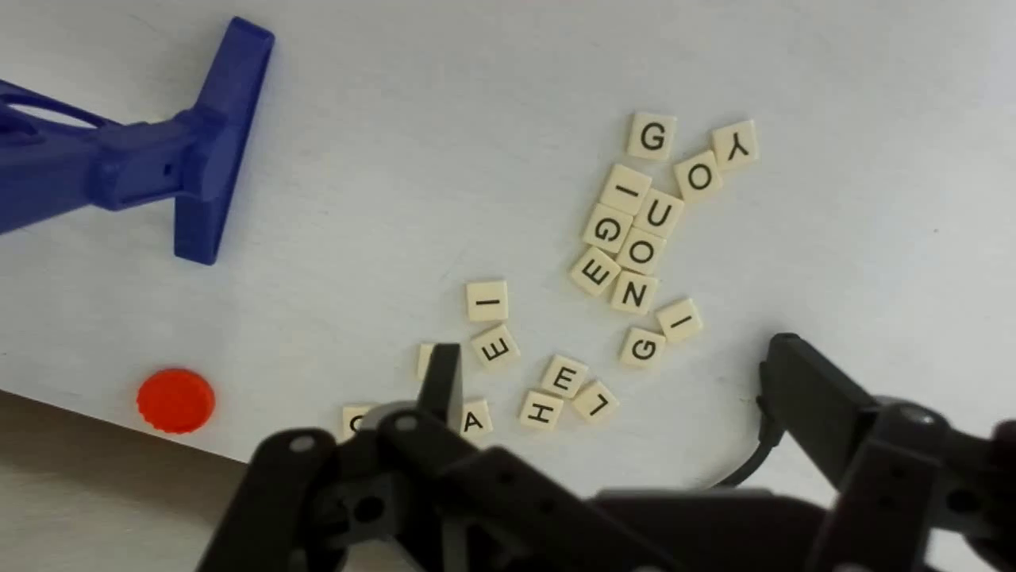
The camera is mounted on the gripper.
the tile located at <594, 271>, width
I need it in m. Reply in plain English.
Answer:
The physical width of the tile located at <594, 271> comes out to 0.019 m.
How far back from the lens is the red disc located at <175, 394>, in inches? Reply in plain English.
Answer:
Measured from the camera, the red disc located at <175, 394> is 10.7 in away.
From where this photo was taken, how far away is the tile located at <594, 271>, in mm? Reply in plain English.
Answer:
The distance between the lens and the tile located at <594, 271> is 268 mm.
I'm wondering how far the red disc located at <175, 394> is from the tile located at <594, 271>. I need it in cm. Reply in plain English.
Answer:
The actual distance between the tile located at <594, 271> and the red disc located at <175, 394> is close to 20.3 cm.
